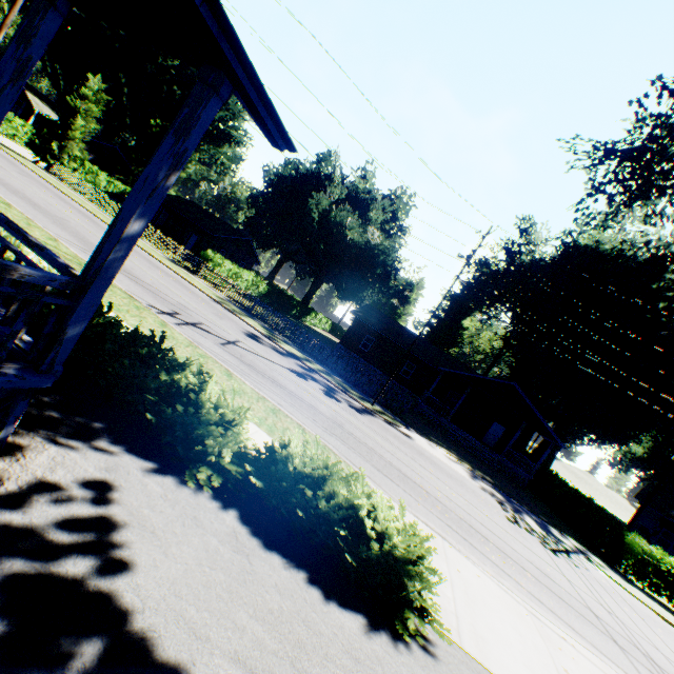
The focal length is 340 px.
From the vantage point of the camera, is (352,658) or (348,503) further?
(348,503)

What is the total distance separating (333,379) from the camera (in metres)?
19.3

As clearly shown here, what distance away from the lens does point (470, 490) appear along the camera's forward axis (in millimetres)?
14938

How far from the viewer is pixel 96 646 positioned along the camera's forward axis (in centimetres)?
261

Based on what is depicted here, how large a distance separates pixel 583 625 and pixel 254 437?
9.85 m

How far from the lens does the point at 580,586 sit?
1174cm

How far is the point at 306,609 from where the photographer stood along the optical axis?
13.4 feet

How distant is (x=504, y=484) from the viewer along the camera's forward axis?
2259 centimetres

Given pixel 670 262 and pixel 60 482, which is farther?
pixel 670 262

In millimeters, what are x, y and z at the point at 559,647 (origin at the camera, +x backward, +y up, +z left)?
(-6781, -6241, -4482)

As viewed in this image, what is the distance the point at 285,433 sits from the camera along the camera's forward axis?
8258 mm

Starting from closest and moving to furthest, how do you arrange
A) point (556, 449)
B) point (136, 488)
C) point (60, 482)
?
point (60, 482)
point (136, 488)
point (556, 449)

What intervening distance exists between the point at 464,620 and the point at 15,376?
7307 mm

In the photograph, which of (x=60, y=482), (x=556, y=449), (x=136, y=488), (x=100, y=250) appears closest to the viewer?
(x=100, y=250)

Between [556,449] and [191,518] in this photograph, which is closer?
[191,518]

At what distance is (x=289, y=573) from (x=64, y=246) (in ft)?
41.7

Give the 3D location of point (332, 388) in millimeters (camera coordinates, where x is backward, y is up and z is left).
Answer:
(-17531, -2657, 247)

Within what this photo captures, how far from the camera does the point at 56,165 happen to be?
93.2 feet

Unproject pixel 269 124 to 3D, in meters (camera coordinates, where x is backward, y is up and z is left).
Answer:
(-3.35, 2.11, 0.68)

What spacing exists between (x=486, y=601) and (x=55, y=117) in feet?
214

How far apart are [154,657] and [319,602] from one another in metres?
2.12

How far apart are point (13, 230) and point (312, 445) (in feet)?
22.6

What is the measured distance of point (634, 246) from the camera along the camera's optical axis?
140 ft
